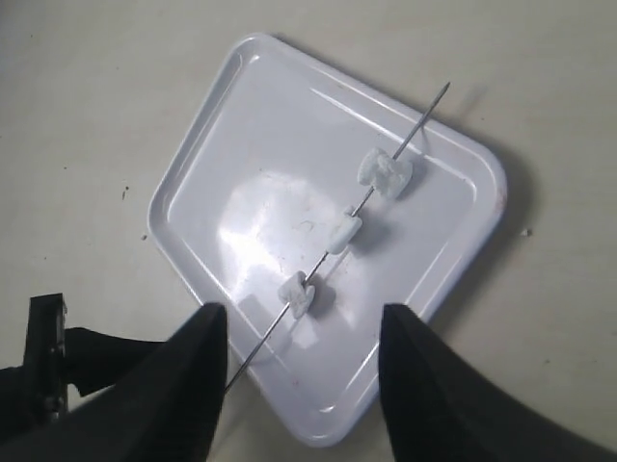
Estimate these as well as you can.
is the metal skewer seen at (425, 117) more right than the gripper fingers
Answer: yes
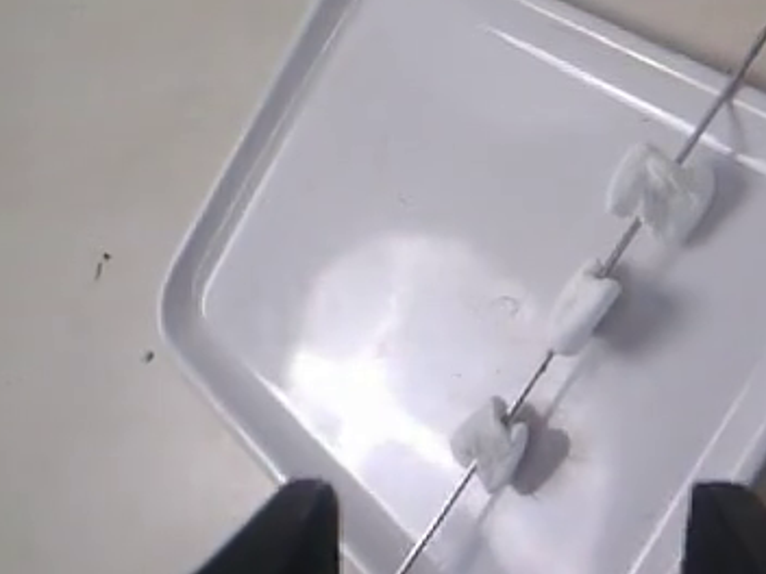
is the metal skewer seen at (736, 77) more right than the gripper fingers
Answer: yes
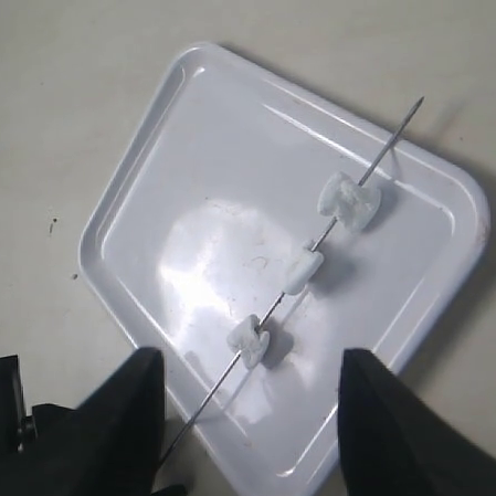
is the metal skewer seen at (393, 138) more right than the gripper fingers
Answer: yes
